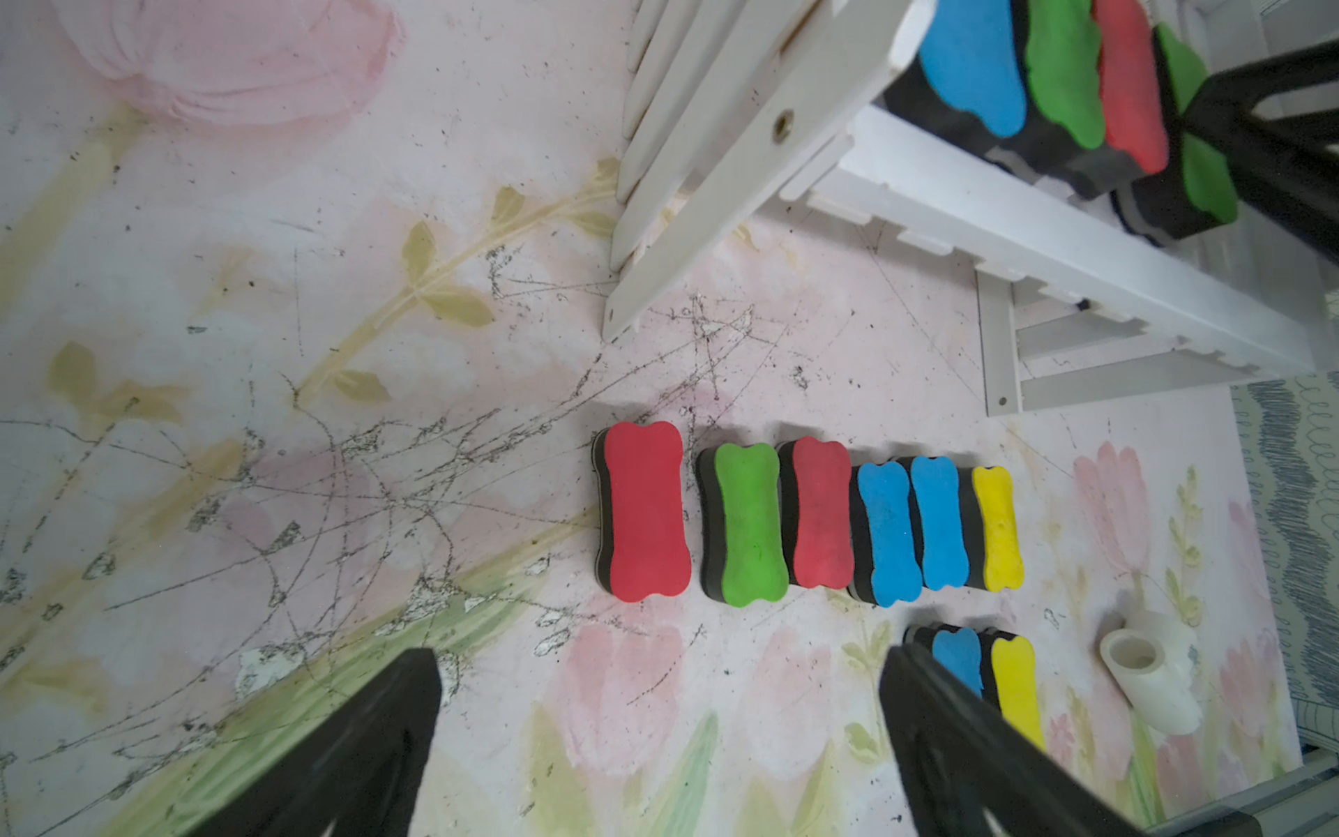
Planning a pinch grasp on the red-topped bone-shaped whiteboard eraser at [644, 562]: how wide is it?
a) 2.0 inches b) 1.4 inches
b

